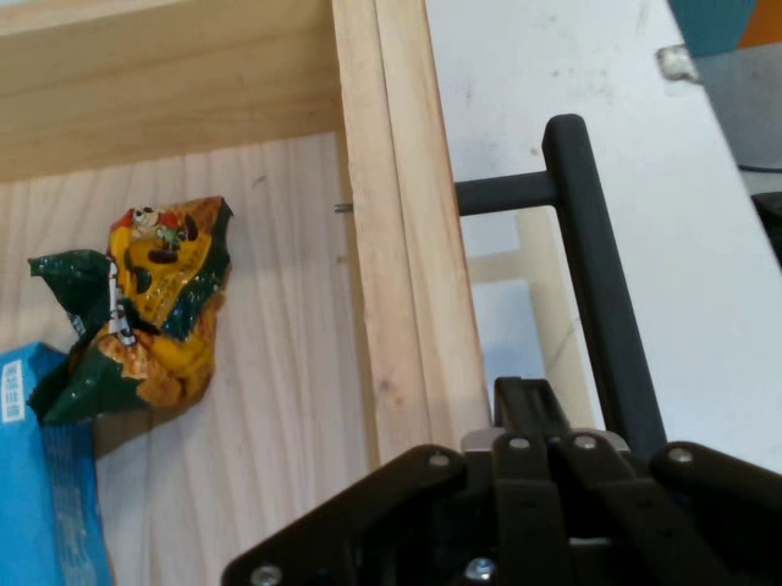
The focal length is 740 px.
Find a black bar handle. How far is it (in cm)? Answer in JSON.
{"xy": [568, 188], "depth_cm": 25.9}
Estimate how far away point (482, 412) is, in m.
0.19
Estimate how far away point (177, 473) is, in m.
0.28
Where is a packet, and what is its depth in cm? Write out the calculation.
Pixel: (139, 302)
Edge pixels: (130, 210), (130, 408)
Span in pixels = 408 − 210 = 198 px
Actual span ≈ 7.4 cm
Distance from the camera = focal length × actual span ÷ span in pixels = 740 × 7.4 ÷ 198 = 27.7 cm
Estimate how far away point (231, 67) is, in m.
0.29
